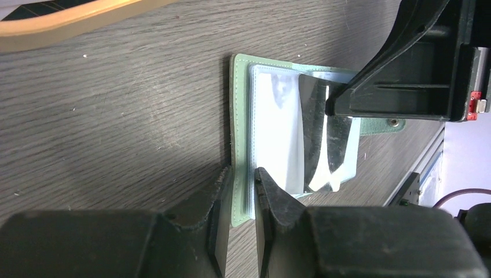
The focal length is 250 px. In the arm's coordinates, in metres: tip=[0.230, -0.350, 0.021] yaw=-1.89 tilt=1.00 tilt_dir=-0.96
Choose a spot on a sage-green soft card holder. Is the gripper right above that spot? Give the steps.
Sage-green soft card holder: at (374, 125)
Going straight down, the gripper lands at: (238, 169)
Offset right in the image ≈ 0.171 m
Offset up in the image ≈ 0.019 m
Image right, in the arm's axes = (cos(yaw), sin(yaw)) = (cos(-1.89), sin(-1.89)) = (-0.314, -0.949)
Image up, in the arm's axes = (-sin(yaw), cos(yaw)) = (0.949, -0.314)
Move = offset right × image right + offset up × image up = 0.171 × (-0.314, -0.949) + 0.019 × (0.949, -0.314) = (-0.036, -0.168) m
Target = tip + move = (0.230, -0.350) + (-0.036, -0.168) = (0.194, -0.518) m
Distance to move = √((-0.036)² + (-0.168)²) = 0.172 m
Lined up (within 0.02 m)? 0.172 ≥ 0.02, so no
